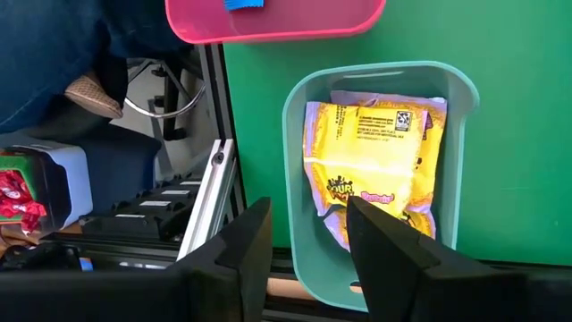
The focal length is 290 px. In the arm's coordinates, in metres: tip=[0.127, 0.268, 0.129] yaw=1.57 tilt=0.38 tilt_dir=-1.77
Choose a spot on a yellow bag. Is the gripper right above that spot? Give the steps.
Yellow bag: at (375, 170)
Where the gripper would land: (351, 151)
Gap right in the image ≈ 0.017 m
Gap up in the image ≈ -0.011 m
Image right, in the arm's axes = (cos(yaw), sin(yaw)) = (cos(1.57), sin(1.57)) = (0.001, 1.000)
Image up, in the arm's axes = (-sin(yaw), cos(yaw)) = (-1.000, 0.001)
Move = gap right × image right + gap up × image up = 0.017 × (0.001, 1.000) + (-0.011) × (-1.000, 0.001) = (0.011, 0.017) m
New position = tip + move = (0.127, 0.268) + (0.011, 0.017) = (0.138, 0.285) m
Length of the move = √(0.011² + 0.017²) = 0.02025 m
Lined up (within 0.02 m)? 0.02025 ≥ 0.02, so no
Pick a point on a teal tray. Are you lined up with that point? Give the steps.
Teal tray: at (456, 180)
Where the gripper would land: (351, 151)
Gap right in the image ≈ 0.063 m
Gap up in the image ≈ -0.011 m
Image right, in the arm's axes = (cos(yaw), sin(yaw)) = (cos(1.57), sin(1.57)) = (0.001, 1.000)
Image up, in the arm's axes = (-sin(yaw), cos(yaw)) = (-1.000, 0.001)
Move = gap right × image right + gap up × image up = 0.063 × (0.001, 1.000) + (-0.011) × (-1.000, 0.001) = (0.011, 0.063) m
New position = tip + move = (0.127, 0.268) + (0.011, 0.063) = (0.138, 0.331) m
Length of the move = √(0.011² + 0.063²) = 0.064 m
Lined up (within 0.02 m)? 0.064 ≥ 0.02, so no
